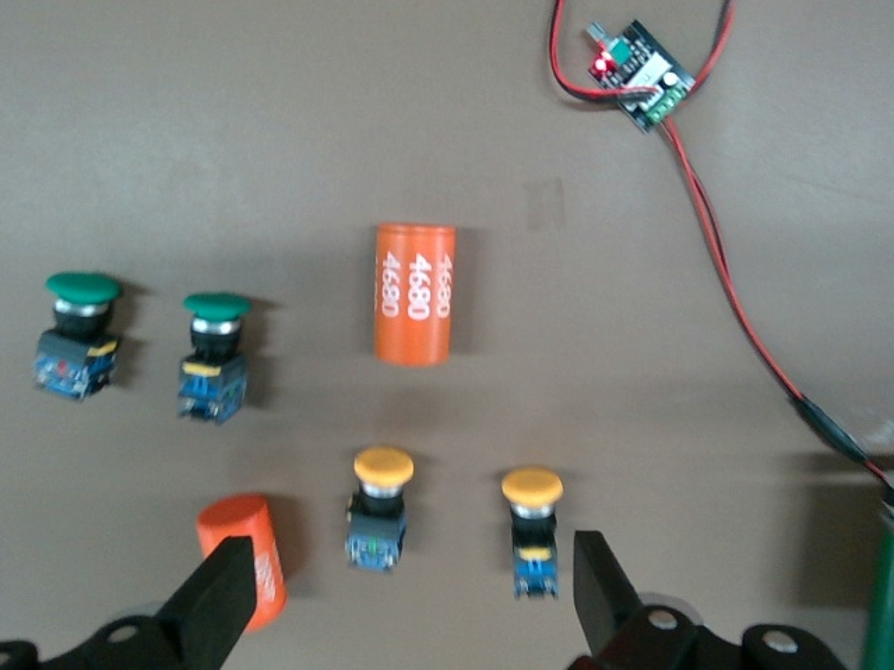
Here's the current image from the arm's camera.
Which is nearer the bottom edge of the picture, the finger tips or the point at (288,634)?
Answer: The point at (288,634) is closer to the bottom edge than the finger tips.
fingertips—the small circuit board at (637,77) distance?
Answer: Something like 27 centimetres.
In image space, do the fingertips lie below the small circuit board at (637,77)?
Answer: Yes.
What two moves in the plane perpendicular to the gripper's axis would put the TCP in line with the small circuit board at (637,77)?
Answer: It's 11 centimetres to the right and 20 centimetres up.
